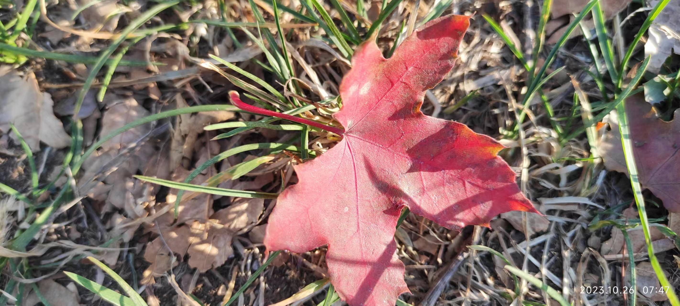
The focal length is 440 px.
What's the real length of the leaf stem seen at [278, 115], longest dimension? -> 39mm.
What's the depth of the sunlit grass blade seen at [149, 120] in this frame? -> 170mm.
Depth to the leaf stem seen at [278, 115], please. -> 152mm.
